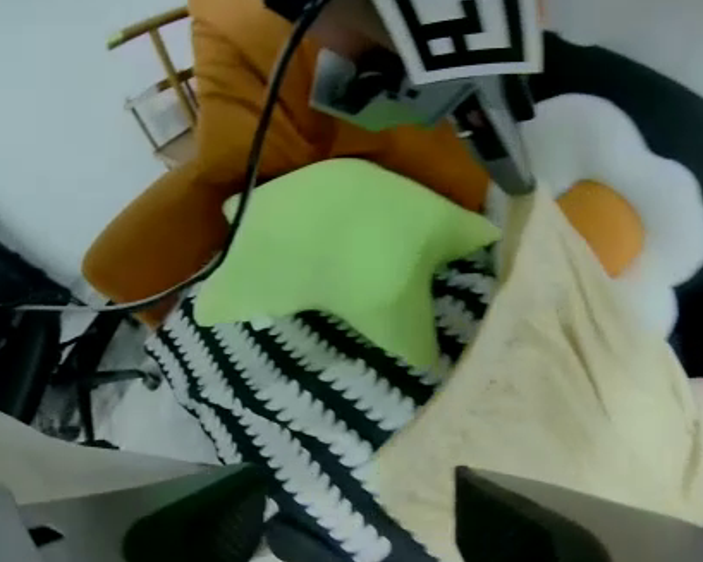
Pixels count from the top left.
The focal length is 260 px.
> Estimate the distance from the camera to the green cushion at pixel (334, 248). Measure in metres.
0.280 meters
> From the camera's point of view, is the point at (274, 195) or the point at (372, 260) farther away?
the point at (274, 195)
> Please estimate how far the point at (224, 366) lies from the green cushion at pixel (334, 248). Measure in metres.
0.237 meters
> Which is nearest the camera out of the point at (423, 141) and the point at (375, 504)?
the point at (375, 504)
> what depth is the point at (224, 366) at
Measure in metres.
0.342 meters
